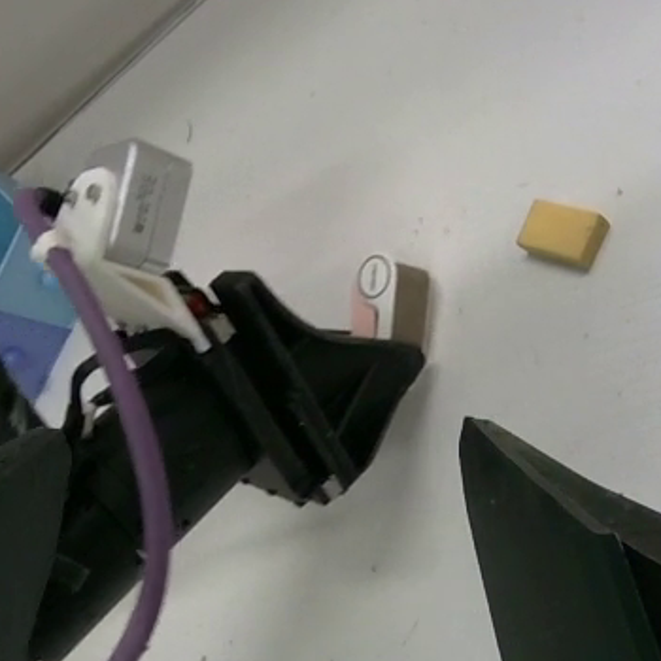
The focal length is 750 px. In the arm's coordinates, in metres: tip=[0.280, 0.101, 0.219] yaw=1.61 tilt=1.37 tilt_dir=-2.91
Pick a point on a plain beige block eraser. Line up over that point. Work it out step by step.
Plain beige block eraser: pixel (559, 233)
Going straight down, the gripper lands at: (637, 547)
Error right in the picture ~ 0.000 m
Error up in the picture ~ 0.129 m
Picture right, in the arm's axes = (cos(yaw), sin(yaw)) = (cos(1.61), sin(1.61)) = (-0.039, 0.999)
Picture up, in the arm's axes = (-sin(yaw), cos(yaw)) = (-0.999, -0.039)
Move = error right * picture right + error up * picture up = 0.000 * (-0.039, 0.999) + 0.129 * (-0.999, -0.039) = (-0.129, -0.005) m
Target = tip + move = (0.280, 0.101) + (-0.129, -0.005) = (0.151, 0.096) m
Distance to move = sqrt((-0.129)**2 + (-0.005)**2) = 0.129 m
Lined up to begin with (within 0.02 m)? 0.129 >= 0.02, so no
